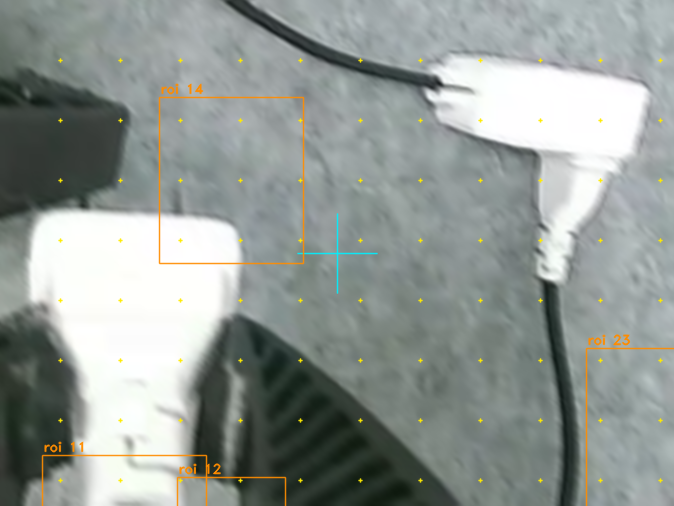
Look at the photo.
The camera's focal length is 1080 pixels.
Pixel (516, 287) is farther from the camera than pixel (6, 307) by 6.1 cm.
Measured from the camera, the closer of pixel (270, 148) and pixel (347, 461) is pixel (347, 461).
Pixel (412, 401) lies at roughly 30.8 cm from the camera.
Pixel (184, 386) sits 12.2 cm from the camera.
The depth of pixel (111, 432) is 12.0 cm.
